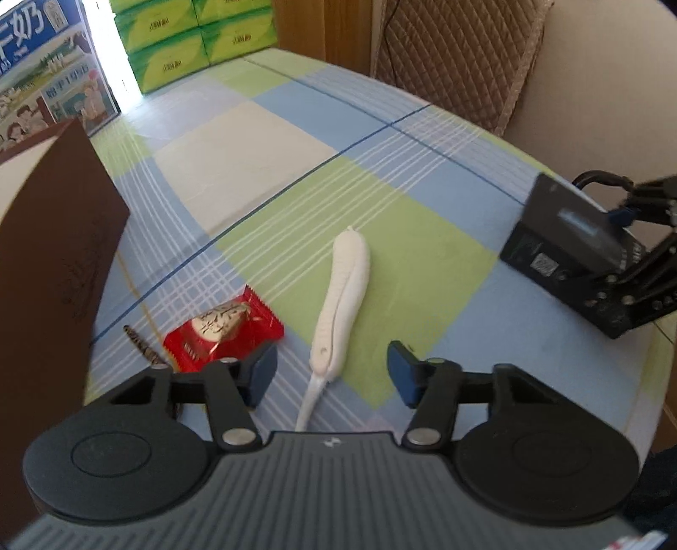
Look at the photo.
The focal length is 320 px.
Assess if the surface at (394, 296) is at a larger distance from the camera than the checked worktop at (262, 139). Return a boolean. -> false
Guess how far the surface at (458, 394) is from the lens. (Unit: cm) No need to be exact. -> 8
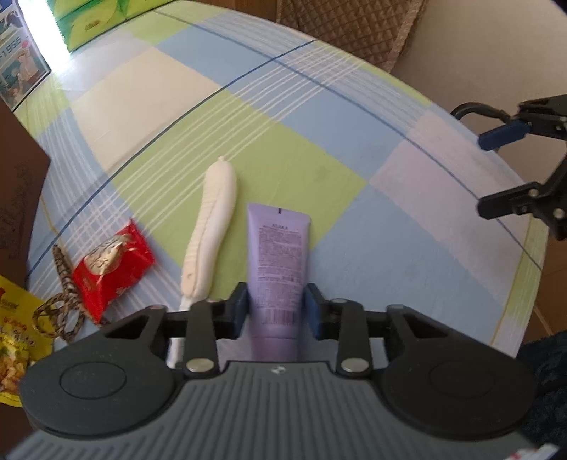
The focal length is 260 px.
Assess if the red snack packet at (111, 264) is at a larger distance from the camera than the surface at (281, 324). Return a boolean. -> true
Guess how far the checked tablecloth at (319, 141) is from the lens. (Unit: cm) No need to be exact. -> 23
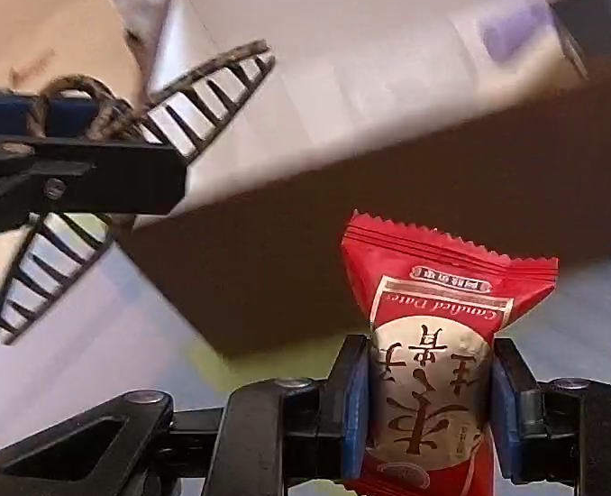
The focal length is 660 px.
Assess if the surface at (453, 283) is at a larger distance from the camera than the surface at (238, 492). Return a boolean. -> true
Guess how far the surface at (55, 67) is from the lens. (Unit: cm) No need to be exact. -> 137
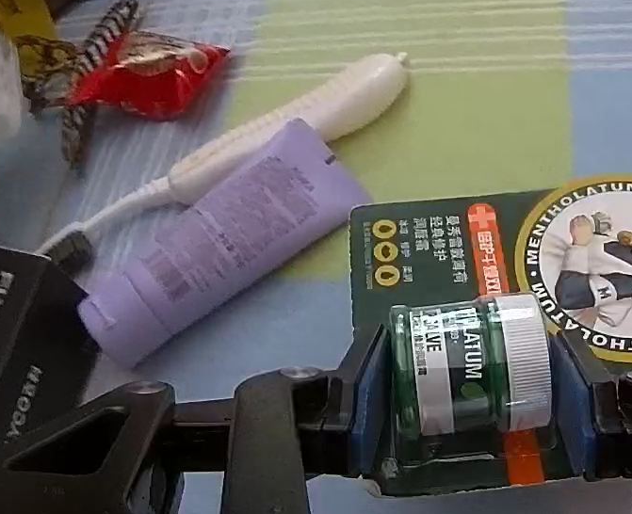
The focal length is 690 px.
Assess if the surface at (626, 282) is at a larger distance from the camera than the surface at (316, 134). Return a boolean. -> false
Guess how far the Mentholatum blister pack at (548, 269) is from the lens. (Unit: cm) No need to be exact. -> 14
